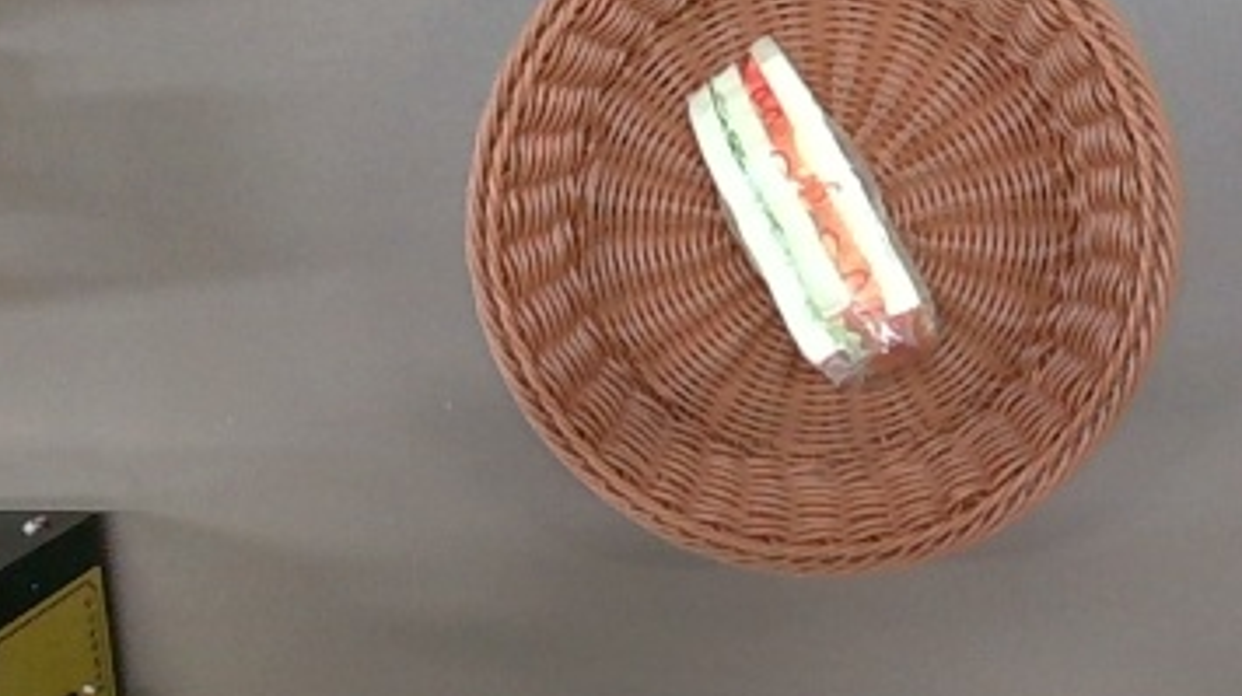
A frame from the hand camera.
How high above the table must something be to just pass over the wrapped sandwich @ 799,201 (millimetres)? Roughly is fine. Around 130 mm
